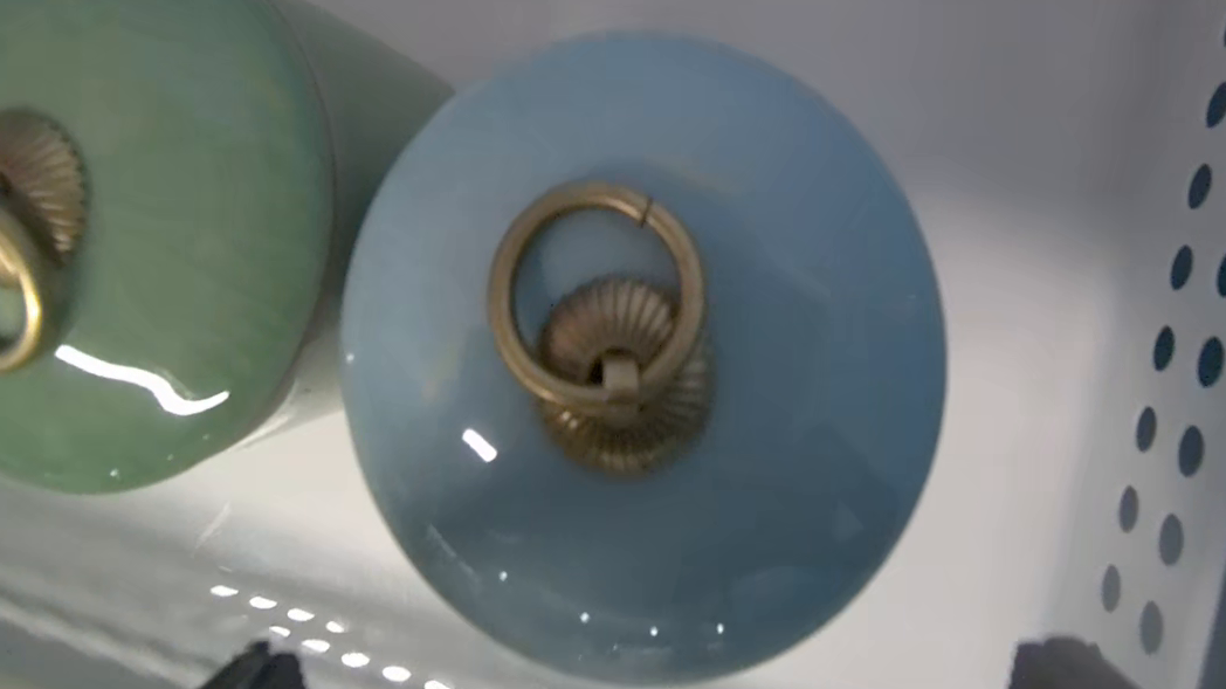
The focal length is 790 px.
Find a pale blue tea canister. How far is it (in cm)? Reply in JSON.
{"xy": [647, 340], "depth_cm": 8.7}
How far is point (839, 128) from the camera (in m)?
0.096
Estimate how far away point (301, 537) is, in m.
0.203
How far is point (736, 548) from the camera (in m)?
0.093
